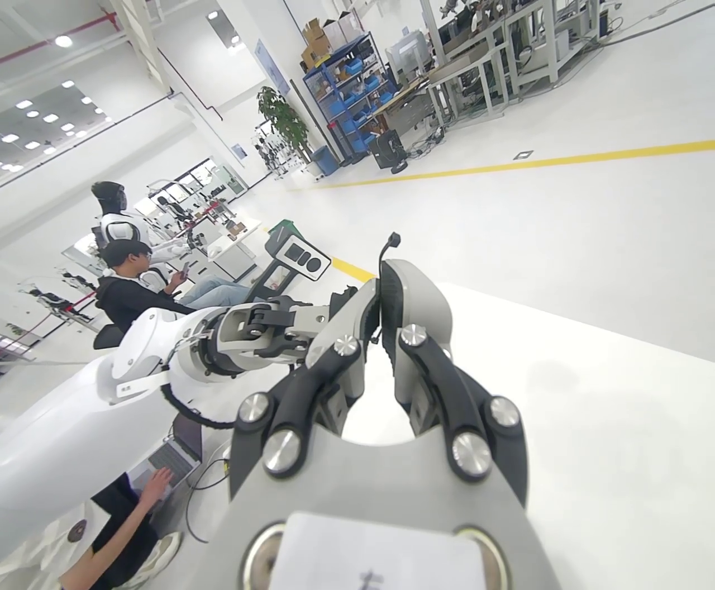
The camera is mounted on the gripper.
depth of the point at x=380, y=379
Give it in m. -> Roughly 0.47 m
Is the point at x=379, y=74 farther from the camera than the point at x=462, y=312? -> Yep
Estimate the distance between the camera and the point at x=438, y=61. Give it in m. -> Roughly 3.52 m
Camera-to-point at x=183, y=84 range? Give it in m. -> Roughly 4.97 m
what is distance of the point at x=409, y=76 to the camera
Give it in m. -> Roughly 3.63 m
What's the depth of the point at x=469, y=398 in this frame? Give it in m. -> Roughly 0.07 m
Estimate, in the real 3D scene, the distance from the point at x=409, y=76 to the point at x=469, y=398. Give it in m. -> Roughly 4.64 m
